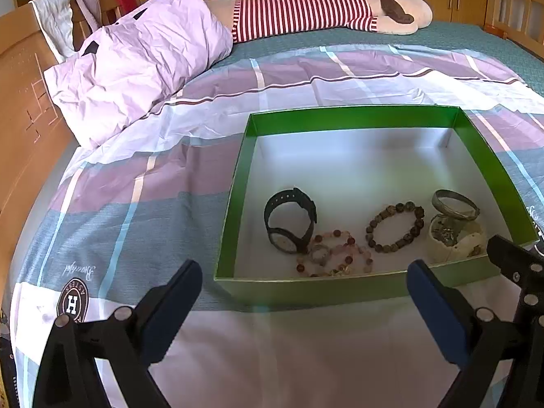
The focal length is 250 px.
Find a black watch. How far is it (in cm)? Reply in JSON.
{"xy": [299, 244], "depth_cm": 22.9}
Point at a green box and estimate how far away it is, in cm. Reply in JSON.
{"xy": [351, 288], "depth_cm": 17.1}
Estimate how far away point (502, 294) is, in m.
0.180
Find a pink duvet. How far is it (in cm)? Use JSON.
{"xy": [147, 56], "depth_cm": 44.0}
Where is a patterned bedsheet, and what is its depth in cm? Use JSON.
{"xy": [345, 381], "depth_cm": 15.9}
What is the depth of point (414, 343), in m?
0.172
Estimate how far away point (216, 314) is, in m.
0.203
